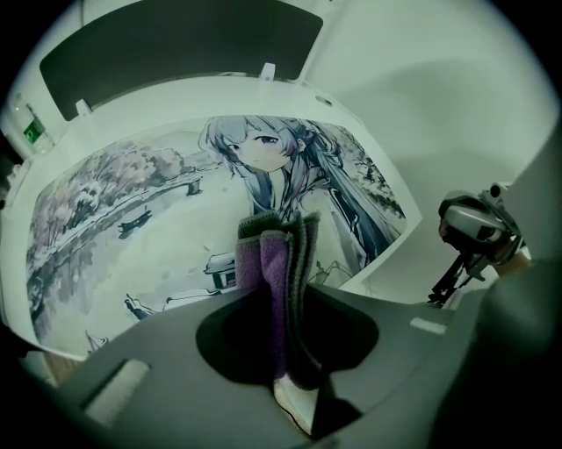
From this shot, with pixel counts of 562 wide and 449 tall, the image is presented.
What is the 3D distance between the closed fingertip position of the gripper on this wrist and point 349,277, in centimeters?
8.1

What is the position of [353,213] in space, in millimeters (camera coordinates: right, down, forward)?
(104, -12, 183)

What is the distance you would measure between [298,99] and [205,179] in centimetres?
35.5

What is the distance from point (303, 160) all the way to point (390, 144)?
15.36 inches

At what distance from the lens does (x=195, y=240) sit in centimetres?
11.0

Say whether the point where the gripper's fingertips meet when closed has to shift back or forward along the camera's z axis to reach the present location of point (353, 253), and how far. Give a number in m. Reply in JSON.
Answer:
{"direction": "forward", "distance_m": 0.048}

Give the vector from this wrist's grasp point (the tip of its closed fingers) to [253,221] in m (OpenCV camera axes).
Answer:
(-0.034, -0.053, 0.002)

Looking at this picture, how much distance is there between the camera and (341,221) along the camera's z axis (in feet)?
0.557

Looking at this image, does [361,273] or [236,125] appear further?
[236,125]

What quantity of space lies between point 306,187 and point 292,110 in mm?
220

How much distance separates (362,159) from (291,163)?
19.4 cm

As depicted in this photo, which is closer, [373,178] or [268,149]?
[268,149]

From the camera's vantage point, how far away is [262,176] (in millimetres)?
158

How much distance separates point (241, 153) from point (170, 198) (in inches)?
4.10

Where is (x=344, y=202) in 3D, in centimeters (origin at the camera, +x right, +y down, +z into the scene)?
(9.1, -2.9, 18.6)

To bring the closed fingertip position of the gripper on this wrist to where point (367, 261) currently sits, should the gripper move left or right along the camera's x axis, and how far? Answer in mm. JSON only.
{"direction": "right", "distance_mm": 108}

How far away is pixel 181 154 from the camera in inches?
5.30

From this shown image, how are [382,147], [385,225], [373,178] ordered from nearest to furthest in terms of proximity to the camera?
[385,225] → [373,178] → [382,147]

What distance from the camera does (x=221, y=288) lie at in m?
0.104

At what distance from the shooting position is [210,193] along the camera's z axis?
13.0 cm

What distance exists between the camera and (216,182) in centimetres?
13.6

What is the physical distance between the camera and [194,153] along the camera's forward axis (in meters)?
0.140

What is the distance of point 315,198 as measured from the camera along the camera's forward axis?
0.170 m

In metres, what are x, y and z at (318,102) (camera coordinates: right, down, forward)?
(0.112, -0.379, 0.329)

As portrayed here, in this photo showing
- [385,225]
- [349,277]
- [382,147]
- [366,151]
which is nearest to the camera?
[349,277]

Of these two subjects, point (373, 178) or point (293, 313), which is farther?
point (373, 178)

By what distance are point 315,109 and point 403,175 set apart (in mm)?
342
